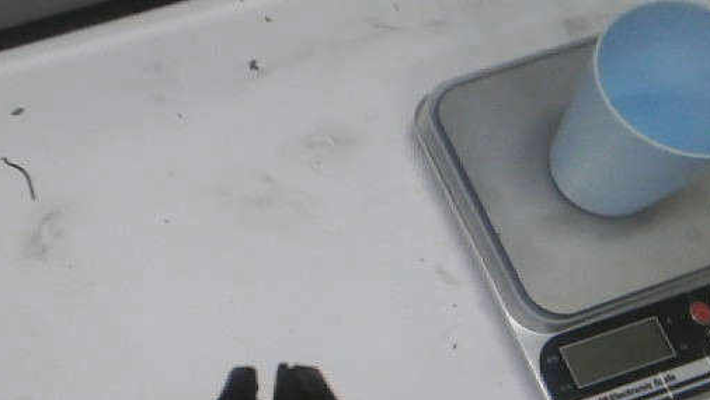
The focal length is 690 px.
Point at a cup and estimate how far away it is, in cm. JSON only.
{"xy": [629, 166], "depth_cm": 29.5}
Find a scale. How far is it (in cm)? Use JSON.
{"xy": [612, 302], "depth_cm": 33.9}
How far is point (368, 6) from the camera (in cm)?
45.2
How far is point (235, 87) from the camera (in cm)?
43.0
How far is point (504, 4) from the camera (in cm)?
45.0
